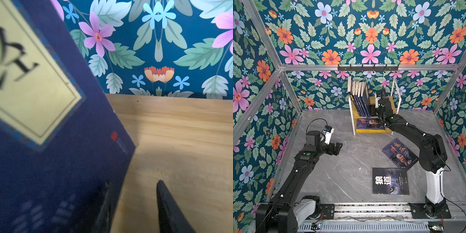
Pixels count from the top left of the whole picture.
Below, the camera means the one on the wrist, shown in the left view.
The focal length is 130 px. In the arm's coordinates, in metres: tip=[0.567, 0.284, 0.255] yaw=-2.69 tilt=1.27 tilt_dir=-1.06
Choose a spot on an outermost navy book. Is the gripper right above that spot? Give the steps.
Outermost navy book: at (39, 151)
Spot straight below the gripper: (135, 196)
Gap right in the picture ≈ -0.028 m
Gap up in the picture ≈ -0.005 m, after correcting for the viewing angle (in raw pixels, the point is above the landing spot)
Picture right, in the arm's axes = (cos(yaw), sin(yaw)) = (cos(-2.69), sin(-2.69)) = (-0.900, -0.436)
Picture up, in the arm's axes = (-sin(yaw), cos(yaw)) = (0.436, -0.900)
Move = gap right × picture right + gap up × picture up = -0.028 × (-0.900, -0.436) + (-0.005) × (0.436, -0.900) = (0.023, 0.017) m
Goal = tip + move = (0.567, 0.284) + (0.023, 0.017) = (0.590, 0.301) m
Distance to move = √(0.023² + 0.017²) = 0.029 m
Lined up (within 0.02 m)? 0.029 ≥ 0.02, so no
